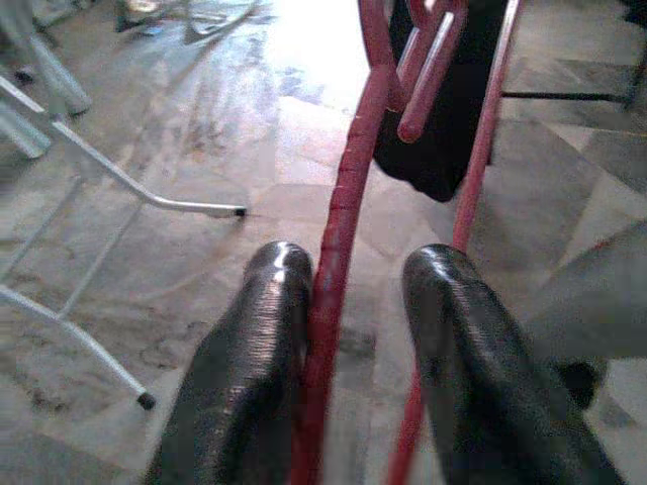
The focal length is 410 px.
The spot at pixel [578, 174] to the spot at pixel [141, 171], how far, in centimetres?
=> It's about 118.9 centimetres.
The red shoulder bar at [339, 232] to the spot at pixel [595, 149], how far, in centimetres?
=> It's about 119.7 centimetres.
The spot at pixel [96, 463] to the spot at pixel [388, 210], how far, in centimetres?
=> It's about 81.0 centimetres.
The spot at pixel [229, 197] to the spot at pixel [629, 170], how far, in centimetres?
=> It's about 100.3 centimetres.
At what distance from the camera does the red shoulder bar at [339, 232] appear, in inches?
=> The camera is 3.8 inches from the red shoulder bar at [339, 232].
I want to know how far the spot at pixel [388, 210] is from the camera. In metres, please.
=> I'd estimate 1.005 metres.
